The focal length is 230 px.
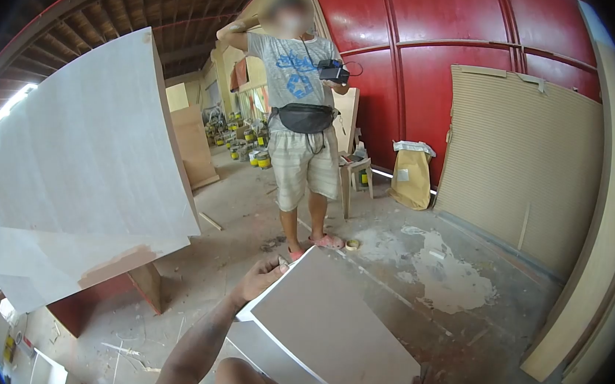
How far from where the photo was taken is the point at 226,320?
0.374 meters

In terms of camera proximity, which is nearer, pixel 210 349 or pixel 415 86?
pixel 210 349

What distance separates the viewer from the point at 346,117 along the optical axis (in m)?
2.185

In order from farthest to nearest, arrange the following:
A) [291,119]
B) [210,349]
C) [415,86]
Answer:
[415,86]
[291,119]
[210,349]

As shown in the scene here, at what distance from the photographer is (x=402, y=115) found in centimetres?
202.8

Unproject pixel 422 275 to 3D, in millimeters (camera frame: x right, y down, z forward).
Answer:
(676, 479, 1131)

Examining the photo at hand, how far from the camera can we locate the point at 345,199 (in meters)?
1.816

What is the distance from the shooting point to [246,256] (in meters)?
1.504

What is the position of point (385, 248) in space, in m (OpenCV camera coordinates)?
(0.515, 0.369, 1.408)

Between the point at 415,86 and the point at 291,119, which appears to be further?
the point at 415,86

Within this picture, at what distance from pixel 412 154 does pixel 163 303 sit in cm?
220.7

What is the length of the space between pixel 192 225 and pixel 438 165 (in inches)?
77.83

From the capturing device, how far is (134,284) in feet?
2.900

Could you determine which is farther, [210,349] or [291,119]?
[291,119]

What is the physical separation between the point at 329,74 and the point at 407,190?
1373mm

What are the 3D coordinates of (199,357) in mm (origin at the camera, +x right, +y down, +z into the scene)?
(-203, 304, 300)

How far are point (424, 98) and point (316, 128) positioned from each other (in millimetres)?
1389

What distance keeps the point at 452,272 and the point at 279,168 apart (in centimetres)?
117.0

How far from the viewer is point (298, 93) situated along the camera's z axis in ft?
3.177

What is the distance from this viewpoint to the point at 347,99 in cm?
212.2

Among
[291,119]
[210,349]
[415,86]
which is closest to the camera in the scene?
[210,349]

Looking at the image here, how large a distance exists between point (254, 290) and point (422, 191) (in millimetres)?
1731

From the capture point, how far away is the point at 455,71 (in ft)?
4.388
